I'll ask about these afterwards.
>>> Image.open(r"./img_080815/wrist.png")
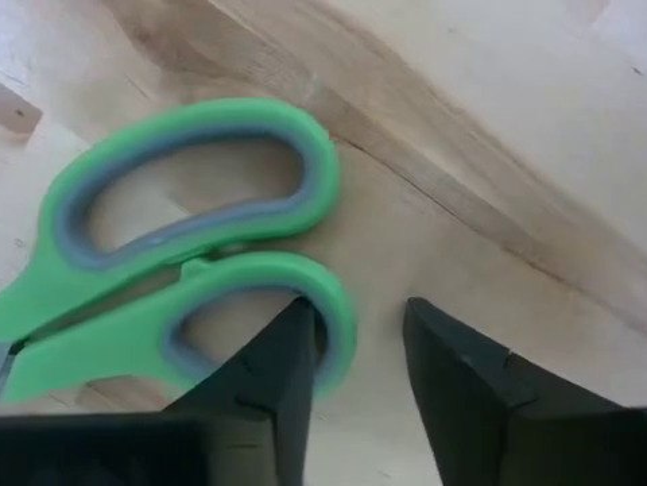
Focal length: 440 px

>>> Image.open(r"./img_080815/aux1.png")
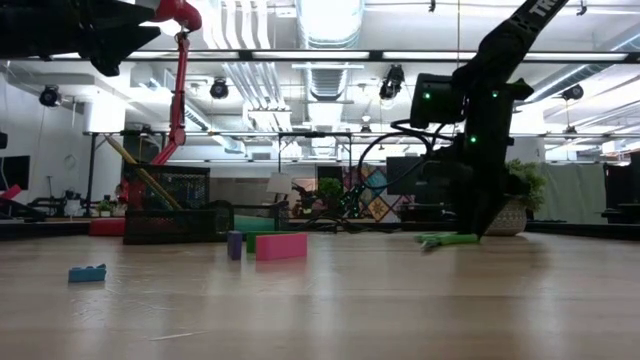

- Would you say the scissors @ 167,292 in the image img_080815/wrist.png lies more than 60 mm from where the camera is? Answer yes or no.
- yes
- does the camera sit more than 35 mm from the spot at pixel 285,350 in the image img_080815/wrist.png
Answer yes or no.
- yes
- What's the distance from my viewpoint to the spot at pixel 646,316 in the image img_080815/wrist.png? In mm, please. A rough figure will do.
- 100 mm
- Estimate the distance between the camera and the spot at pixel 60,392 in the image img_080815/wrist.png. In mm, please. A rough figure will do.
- 115 mm
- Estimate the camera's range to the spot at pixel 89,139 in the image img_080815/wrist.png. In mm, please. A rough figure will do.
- 98 mm
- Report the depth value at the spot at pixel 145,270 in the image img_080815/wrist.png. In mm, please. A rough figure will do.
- 99 mm
